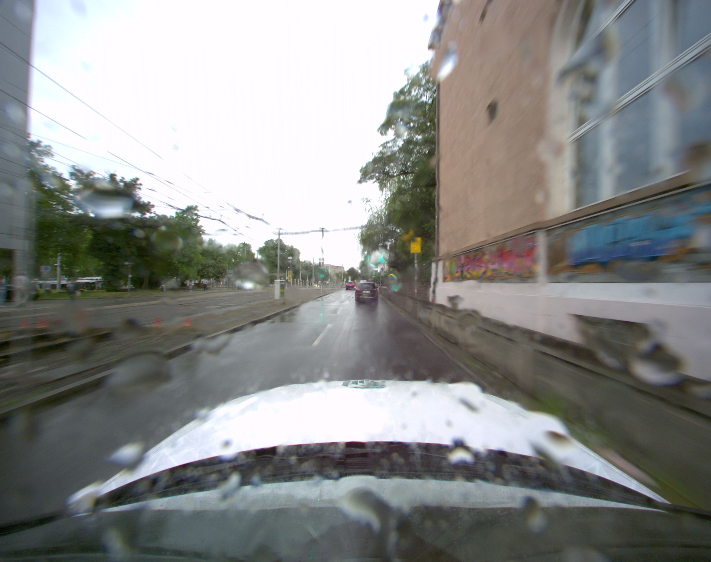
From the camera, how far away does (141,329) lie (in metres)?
8.15

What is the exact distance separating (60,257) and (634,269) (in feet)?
159

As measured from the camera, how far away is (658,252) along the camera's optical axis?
3783 mm

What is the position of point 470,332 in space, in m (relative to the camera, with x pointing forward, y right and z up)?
(5.03, 2.07, -0.99)

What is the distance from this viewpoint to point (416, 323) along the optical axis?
9.06m

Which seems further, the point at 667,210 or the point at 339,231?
the point at 339,231

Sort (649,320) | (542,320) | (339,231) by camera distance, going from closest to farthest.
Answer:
(649,320) < (542,320) < (339,231)

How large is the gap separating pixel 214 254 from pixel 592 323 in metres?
65.4

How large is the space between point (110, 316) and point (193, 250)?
36.5 metres

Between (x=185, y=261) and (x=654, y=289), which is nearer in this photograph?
(x=654, y=289)

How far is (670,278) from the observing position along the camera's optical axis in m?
3.61

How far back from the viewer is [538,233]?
6126mm

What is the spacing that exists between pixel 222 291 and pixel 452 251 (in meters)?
47.8

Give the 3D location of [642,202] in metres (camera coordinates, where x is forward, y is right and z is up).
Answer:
(3.98, 4.22, 1.14)

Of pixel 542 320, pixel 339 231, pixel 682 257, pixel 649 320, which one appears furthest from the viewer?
pixel 339 231

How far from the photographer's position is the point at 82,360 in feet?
16.1

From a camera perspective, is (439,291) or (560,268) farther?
(439,291)

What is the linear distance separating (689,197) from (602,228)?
125 centimetres

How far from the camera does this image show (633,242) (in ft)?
13.5

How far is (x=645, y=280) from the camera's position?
12.9 feet

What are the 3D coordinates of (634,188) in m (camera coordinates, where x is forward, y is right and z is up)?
(4.48, 4.62, 1.52)

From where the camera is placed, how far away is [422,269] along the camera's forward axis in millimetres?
19007

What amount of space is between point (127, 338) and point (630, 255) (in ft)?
38.3
